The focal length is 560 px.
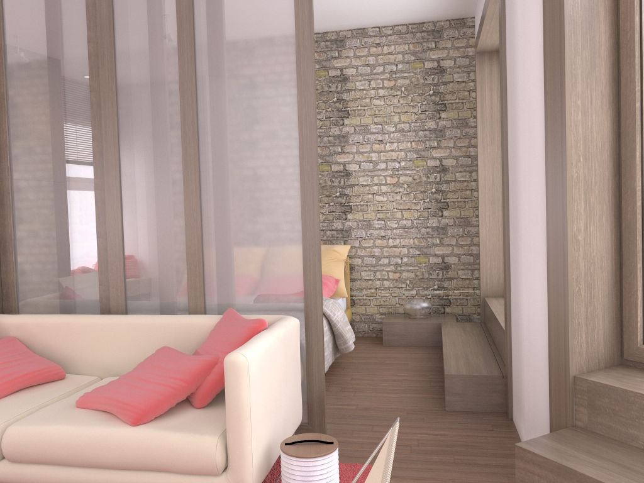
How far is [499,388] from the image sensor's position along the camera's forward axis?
3.53m

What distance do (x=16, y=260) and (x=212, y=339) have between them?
5.57ft

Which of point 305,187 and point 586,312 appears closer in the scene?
point 586,312

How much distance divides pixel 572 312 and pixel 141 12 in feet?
9.51

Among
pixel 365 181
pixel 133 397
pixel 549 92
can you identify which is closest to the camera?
pixel 133 397

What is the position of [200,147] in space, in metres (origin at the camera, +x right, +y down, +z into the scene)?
(-0.70, -0.54, 3.23)

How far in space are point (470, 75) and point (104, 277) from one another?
404 centimetres

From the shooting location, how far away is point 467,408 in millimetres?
3569

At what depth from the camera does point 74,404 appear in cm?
259

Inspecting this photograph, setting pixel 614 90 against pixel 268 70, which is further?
pixel 268 70

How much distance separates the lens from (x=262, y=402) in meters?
2.29

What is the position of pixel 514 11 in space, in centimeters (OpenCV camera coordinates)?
(102, -123, 297)

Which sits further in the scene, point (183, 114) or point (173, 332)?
point (183, 114)

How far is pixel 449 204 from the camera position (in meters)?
5.72

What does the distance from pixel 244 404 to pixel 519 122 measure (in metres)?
1.96

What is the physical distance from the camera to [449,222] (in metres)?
5.72

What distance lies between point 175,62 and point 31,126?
1.06m

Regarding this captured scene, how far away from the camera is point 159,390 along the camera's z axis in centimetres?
238

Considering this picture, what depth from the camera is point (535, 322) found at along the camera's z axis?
2.83 m

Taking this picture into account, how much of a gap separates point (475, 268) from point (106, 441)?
4.26 m

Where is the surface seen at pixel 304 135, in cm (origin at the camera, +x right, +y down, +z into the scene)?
(-10, -59, 309)

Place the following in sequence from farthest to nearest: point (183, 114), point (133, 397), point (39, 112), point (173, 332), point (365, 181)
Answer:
point (365, 181), point (39, 112), point (183, 114), point (173, 332), point (133, 397)

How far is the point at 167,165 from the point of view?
3.32 meters
